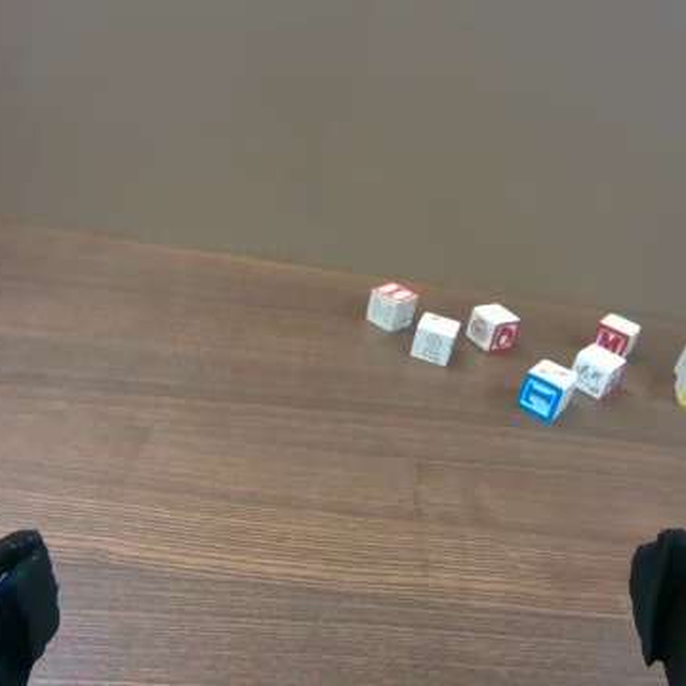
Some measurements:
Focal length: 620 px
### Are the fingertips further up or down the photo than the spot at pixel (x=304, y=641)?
The fingertips are further up in the photo.

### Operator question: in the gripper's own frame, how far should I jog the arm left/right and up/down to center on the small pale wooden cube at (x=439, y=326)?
Move 67mm to the right and 133mm down.

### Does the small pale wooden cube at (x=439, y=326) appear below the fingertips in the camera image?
No.

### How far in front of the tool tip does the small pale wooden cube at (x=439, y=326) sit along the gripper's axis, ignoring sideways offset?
379mm more.

